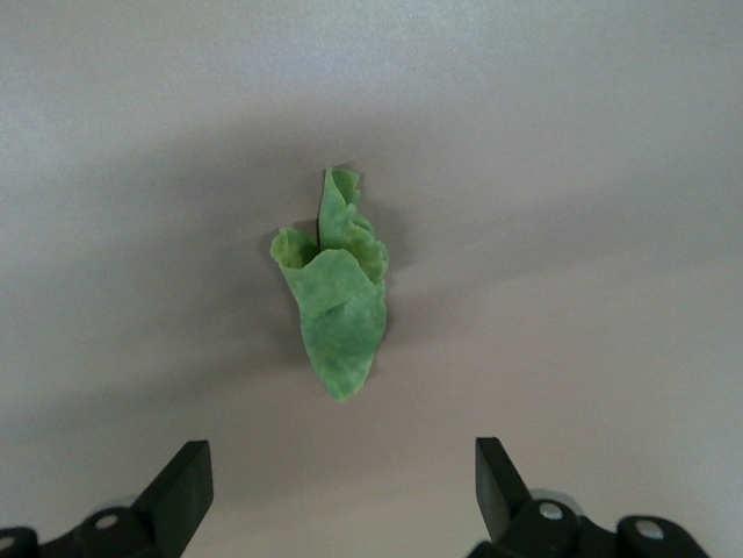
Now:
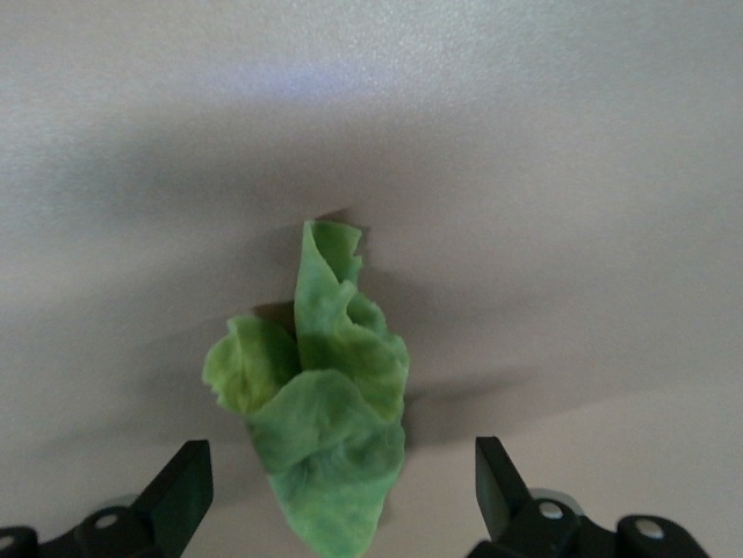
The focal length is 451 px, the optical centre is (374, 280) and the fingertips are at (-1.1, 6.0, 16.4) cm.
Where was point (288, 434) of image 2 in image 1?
[317, 287]
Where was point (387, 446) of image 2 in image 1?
[375, 313]
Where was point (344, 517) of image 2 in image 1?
[347, 364]
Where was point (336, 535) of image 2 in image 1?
[341, 374]
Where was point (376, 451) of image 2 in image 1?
[368, 314]
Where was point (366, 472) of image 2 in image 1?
[362, 328]
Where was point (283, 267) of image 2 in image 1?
[310, 199]
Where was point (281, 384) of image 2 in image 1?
[314, 256]
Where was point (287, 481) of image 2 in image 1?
[312, 330]
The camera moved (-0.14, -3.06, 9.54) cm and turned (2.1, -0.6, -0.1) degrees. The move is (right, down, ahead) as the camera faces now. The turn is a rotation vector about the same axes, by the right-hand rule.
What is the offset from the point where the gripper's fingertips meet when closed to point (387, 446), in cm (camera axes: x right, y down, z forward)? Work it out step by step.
In image 1: (375, 313)
Lens distortion: small
With the camera's turn undone = (375, 313) rotated by (-2.1, 0.6, 0.1) degrees = (380, 330)
Disparity in y = 330 - 446 = -116 px
Pixels from centre = 330 - 280 = 50 px
Depth = (focal length × move down - pixels from centre × move ahead) / disparity = (451 × (-3.06) - 50 × 9.54) / (-116) = (-1380.06 - 477) / (-116) = -1857.06 / (-116) = 16.0 cm
Right of the camera = (x - centre x) × depth / focal length = (387 - 374) × 16.0 / 451 = 0.5 cm
Down from the camera = (y - centre y) × depth / focal length = (446 - 280) × 16.0 / 451 = 5.9 cm
From the fingertips = (right, down, depth) - fingertips = (0.5, 5.9, 16.0) - (-1.1, 6.0, 16.4) = (1.6, -0.1, -0.4) cm
Between the fingers? yes
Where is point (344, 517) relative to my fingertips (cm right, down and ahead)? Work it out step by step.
In image 1: (347, 364)
Lens distortion: small
With the camera's turn undone = (347, 364) rotated by (-2.1, 0.6, 0.1) degrees = (351, 381)
Disparity in y = 381 - 517 = -136 px
Pixels from centre = 381 - 280 = 101 px
Depth = (focal length × move down - pixels from centre × move ahead) / disparity = (451 × (-3.06) - 101 × 9.54) / (-136) = (-1380.06 - 963.54) / (-136) = -2343.6 / (-136) = 17.2 cm
Right of the camera = (x - centre x) × depth / focal length = (344 - 374) × 17.2 / 451 = -1.1 cm
Down from the camera = (y - centre y) × depth / focal length = (517 - 280) × 17.2 / 451 = 9.0 cm
From the fingertips = (right, down, depth) - fingertips = (-1.1, 9.0, 17.2) - (-1.1, 6.0, 16.4) = (0.0, 3.0, 0.8) cm
Between the fingers? no
